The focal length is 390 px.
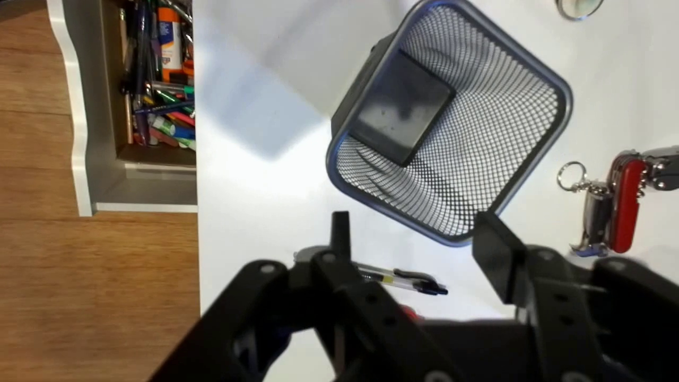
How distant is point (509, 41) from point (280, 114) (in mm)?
158

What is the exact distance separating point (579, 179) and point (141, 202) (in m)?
0.557

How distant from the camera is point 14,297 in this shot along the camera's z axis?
3.610 feet

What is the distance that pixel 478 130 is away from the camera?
290mm

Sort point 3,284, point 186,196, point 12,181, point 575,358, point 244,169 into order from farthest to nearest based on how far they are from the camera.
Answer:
point 3,284 → point 12,181 → point 186,196 → point 244,169 → point 575,358

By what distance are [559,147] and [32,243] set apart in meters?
1.268

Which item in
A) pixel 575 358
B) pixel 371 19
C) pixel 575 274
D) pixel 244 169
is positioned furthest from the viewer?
pixel 244 169

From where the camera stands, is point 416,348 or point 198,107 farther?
point 198,107

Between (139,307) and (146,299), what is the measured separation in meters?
0.036

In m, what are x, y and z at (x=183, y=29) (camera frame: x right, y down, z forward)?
(-0.227, -0.235, 0.557)

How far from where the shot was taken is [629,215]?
0.331 meters

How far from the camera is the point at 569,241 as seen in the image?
36.0cm

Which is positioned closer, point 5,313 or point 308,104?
point 308,104

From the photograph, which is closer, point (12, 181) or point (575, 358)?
point (575, 358)

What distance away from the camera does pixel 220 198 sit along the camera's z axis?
0.293 metres

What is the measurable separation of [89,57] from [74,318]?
959 mm

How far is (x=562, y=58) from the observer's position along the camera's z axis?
298 millimetres

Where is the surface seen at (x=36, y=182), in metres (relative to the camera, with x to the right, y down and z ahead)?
(-0.789, -0.030, 1.003)

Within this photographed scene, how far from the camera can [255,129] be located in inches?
10.99

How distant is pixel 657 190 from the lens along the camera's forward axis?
0.357 metres

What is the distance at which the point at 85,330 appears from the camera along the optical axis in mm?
1174

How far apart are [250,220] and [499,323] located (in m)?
0.234

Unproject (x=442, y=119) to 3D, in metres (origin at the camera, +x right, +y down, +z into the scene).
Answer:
(0.076, -0.057, 0.299)
